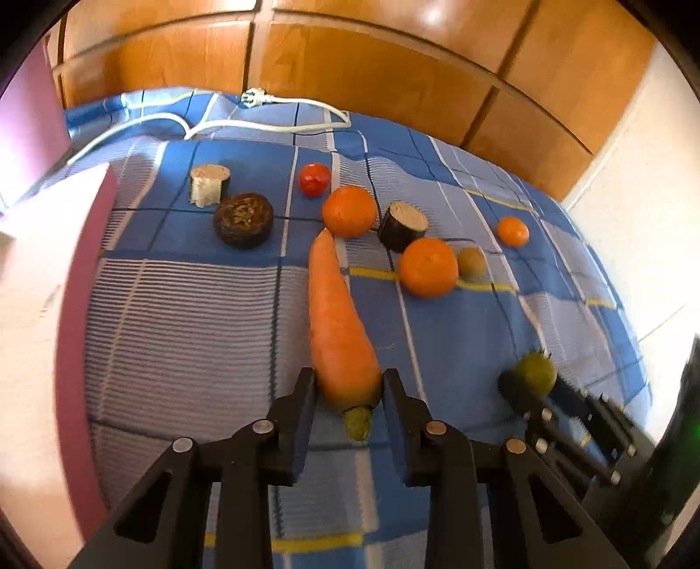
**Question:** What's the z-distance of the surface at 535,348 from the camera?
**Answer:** 0.179 meters.

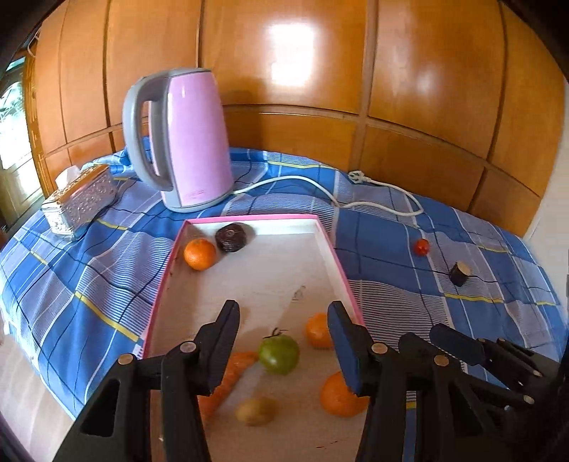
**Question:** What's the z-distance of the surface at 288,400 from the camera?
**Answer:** 0.146 meters.

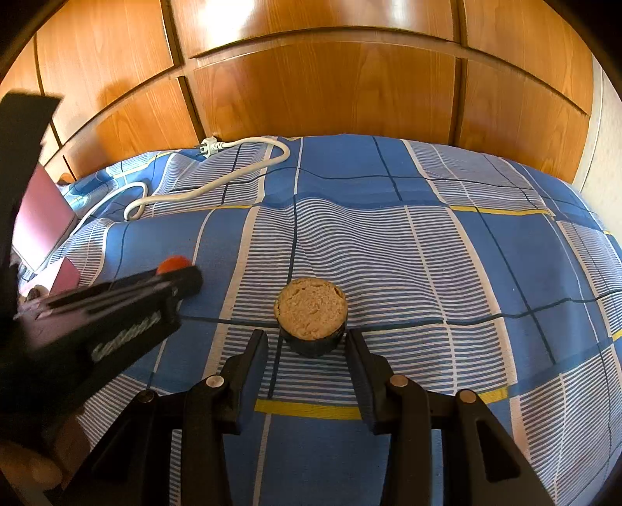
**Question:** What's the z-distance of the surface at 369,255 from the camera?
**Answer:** 0.153 meters.

